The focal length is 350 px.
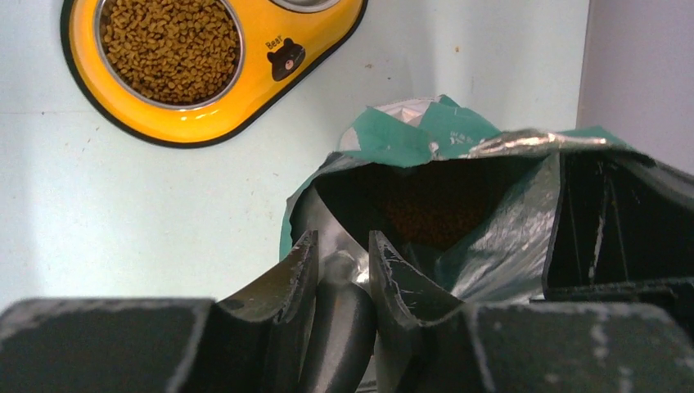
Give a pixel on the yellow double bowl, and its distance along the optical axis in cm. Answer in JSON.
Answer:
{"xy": [245, 82], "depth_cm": 39.1}

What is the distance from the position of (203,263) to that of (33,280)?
0.558 ft

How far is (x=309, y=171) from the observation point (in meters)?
0.475

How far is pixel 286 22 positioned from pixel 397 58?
0.175 m

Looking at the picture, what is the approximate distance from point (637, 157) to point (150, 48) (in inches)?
16.44

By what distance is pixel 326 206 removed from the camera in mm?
160

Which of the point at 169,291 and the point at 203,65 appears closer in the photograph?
the point at 203,65

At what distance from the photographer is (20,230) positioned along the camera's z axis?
36.7 centimetres

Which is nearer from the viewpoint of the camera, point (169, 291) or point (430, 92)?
point (169, 291)

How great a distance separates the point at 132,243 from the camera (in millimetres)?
407

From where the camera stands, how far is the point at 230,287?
17.92 inches

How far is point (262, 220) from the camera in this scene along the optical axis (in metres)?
0.460

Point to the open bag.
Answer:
[409,135]

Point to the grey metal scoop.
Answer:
[340, 311]

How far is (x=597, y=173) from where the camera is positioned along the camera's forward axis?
0.148 metres

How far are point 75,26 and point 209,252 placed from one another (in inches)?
10.71

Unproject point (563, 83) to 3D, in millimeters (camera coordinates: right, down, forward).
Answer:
(383, -204, 625)

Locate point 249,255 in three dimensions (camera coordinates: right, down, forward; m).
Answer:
(-0.131, 0.077, 0.460)

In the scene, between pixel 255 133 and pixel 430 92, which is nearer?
pixel 255 133

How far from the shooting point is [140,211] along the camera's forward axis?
0.406 metres
